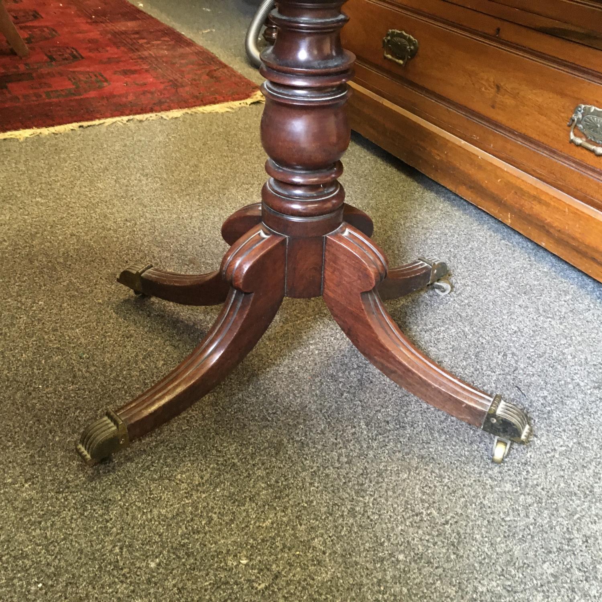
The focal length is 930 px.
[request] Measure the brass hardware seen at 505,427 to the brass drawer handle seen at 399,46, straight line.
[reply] 83 centimetres
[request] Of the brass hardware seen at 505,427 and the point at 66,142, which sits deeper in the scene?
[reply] the point at 66,142
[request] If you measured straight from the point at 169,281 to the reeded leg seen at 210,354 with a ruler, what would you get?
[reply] 22 centimetres
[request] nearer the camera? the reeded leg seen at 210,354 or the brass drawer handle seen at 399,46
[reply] the reeded leg
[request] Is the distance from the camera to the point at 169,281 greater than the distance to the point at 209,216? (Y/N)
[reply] N
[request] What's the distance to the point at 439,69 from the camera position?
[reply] 161 centimetres
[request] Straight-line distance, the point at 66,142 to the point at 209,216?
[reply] 43 centimetres
